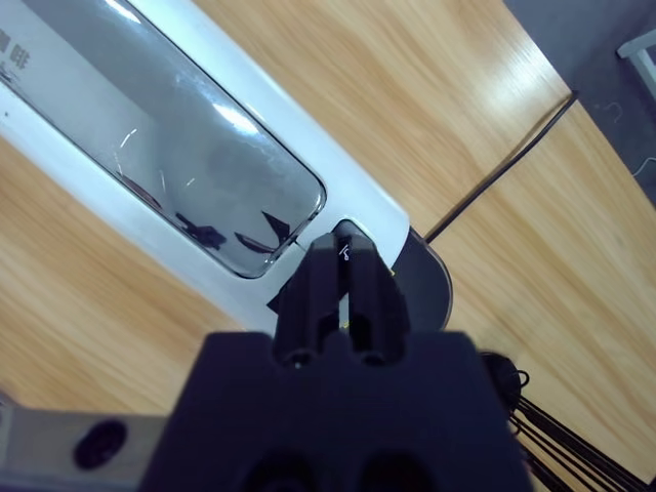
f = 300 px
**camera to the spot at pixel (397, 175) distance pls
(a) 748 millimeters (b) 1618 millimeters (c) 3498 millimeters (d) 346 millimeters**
(d)

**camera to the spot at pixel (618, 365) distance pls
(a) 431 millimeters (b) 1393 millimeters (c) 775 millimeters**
(a)

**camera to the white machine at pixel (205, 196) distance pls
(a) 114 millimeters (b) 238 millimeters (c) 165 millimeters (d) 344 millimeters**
(a)

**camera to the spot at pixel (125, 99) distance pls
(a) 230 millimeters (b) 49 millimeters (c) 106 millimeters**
(c)

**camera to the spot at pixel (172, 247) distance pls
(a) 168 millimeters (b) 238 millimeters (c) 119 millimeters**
(c)

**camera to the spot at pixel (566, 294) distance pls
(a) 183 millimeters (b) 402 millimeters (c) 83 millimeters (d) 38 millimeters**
(b)

